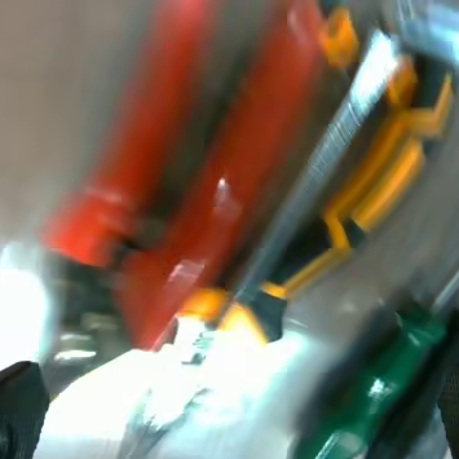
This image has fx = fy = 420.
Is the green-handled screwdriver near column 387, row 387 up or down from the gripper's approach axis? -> down
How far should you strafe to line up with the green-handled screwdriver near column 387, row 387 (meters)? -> right 0.048 m
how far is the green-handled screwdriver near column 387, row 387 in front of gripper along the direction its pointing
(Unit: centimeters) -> 3.3 cm
